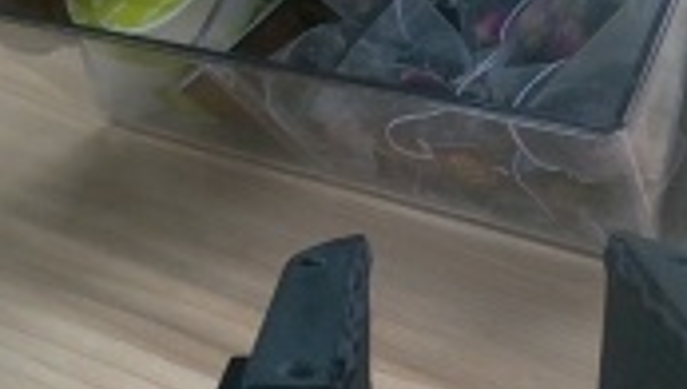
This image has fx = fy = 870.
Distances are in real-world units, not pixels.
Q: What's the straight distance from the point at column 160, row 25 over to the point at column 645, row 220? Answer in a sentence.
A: Taking depth into account, the point at column 160, row 25 and the point at column 645, row 220 are 5.9 inches apart.
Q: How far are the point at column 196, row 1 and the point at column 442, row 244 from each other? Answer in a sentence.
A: The distance separating the point at column 196, row 1 and the point at column 442, row 244 is roughly 4.2 inches.
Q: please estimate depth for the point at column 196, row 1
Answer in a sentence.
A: Seen from the camera, the point at column 196, row 1 lies at a depth of 10.3 inches.
